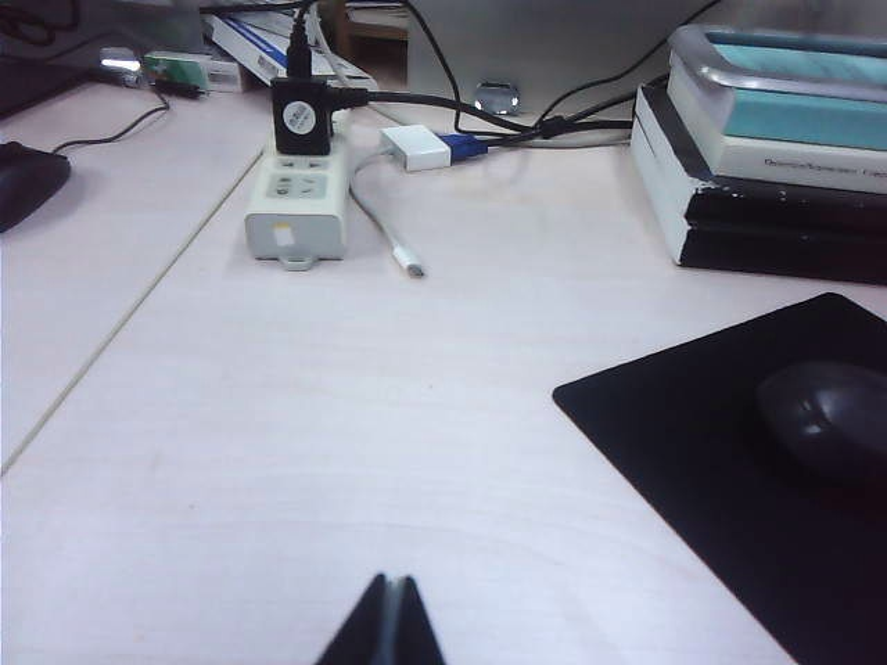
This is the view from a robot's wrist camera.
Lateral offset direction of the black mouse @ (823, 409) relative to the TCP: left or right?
right
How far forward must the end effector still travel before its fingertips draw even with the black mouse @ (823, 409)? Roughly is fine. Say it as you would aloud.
fifteen centimetres
